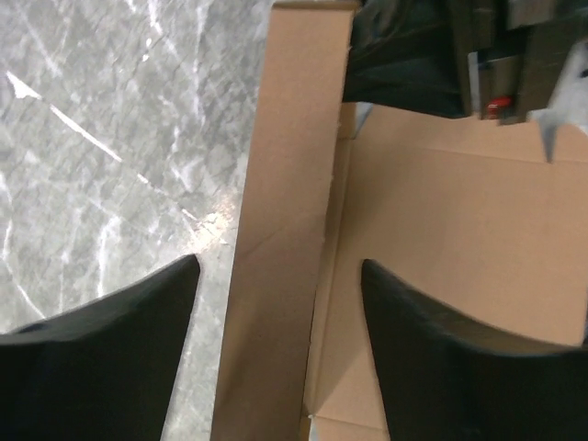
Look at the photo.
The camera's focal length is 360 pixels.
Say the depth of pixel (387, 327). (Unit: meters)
0.110

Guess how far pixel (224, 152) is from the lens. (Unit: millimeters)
257

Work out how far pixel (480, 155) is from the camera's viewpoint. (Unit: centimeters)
25.4

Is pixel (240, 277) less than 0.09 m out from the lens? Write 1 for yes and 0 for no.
0

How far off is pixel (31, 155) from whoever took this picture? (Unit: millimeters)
255

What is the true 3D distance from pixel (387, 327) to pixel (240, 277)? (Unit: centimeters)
5.0

